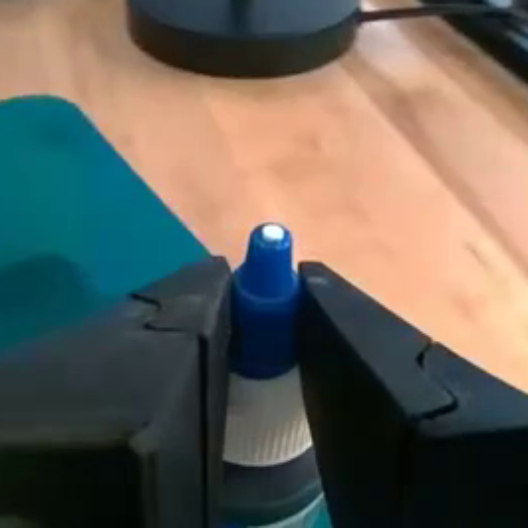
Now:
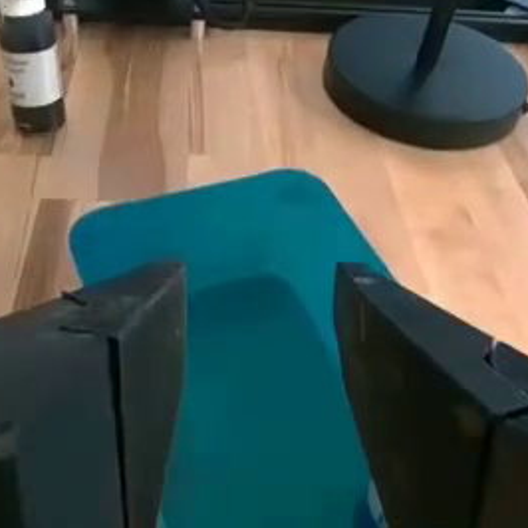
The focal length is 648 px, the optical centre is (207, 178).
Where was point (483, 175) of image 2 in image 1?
[325, 96]
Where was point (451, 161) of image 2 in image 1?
[286, 88]
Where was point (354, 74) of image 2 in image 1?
[159, 9]
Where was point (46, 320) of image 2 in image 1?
on the gripper
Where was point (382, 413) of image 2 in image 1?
on the gripper
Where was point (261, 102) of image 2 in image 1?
[50, 62]
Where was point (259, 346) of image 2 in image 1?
hidden
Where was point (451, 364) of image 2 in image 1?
on the gripper
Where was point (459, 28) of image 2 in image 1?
out of view
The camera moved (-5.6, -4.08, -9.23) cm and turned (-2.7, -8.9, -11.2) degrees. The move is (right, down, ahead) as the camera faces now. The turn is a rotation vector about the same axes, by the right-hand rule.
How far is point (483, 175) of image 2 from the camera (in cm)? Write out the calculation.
In image 1: (325, 96)
Lens distortion: small
Corrected for the turn = (325, 96) rotated by (2.7, 8.9, 11.2) degrees = (451, 97)
Shift in y = 97 - 175 = -78 px
Pixels from centre = 97 - 178 = -81 px
Depth = (focal length × move down - pixels from centre × move ahead) / shift = (648 × (-4.08) - (-81) × (-9.23)) / (-78) = (-2643.84 - 747.63) / (-78) = -3391.47 / (-78) = 43.5 cm
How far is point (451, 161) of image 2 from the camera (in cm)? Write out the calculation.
In image 1: (286, 88)
Lens distortion: small
Corrected for the turn = (286, 88) rotated by (2.7, 8.9, 11.2) degrees = (411, 81)
Shift in y = 81 - 161 = -80 px
Pixels from centre = 81 - 178 = -97 px
Depth = (focal length × move down - pixels from centre × move ahead) / shift = (648 × (-4.08) - (-97) × (-9.23)) / (-80) = (-2643.84 - 895.31) / (-80) = -3539.15 / (-80) = 44.2 cm
